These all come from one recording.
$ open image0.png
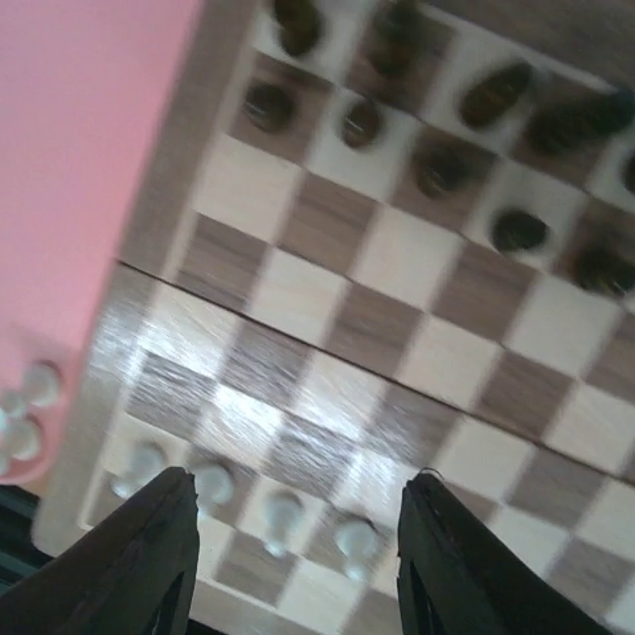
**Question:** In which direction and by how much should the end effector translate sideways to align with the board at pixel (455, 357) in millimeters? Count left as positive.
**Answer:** -56

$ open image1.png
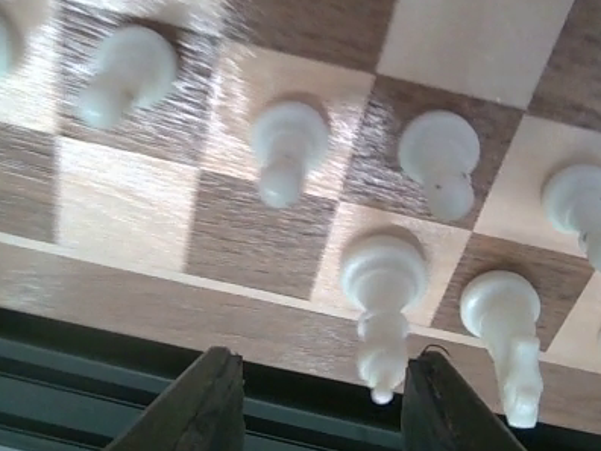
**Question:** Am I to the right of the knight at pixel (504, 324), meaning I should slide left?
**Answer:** No.

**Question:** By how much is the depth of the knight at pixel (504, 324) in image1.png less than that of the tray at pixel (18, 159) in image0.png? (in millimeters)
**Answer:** 89

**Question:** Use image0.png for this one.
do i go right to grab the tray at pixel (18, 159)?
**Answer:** No.

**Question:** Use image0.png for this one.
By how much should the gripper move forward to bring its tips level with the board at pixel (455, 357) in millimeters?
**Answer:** 96

